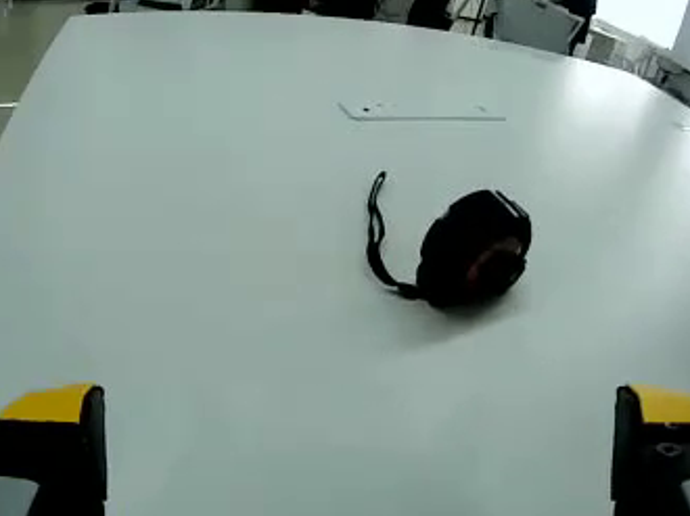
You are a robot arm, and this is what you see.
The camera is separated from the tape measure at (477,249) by 29.5 cm.
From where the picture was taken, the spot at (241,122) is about 49.9 cm away.
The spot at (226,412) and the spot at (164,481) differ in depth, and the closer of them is the spot at (164,481).
